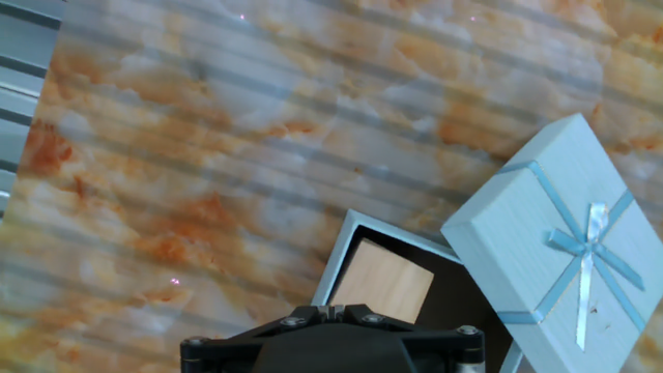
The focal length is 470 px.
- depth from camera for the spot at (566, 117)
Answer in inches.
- 14.6 inches.
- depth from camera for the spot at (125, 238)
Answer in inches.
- 15.0 inches.
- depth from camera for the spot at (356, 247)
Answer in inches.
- 13.0 inches.
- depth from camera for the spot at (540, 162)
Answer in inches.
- 12.9 inches.
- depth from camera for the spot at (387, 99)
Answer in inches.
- 15.0 inches.
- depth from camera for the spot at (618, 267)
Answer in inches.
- 13.5 inches.
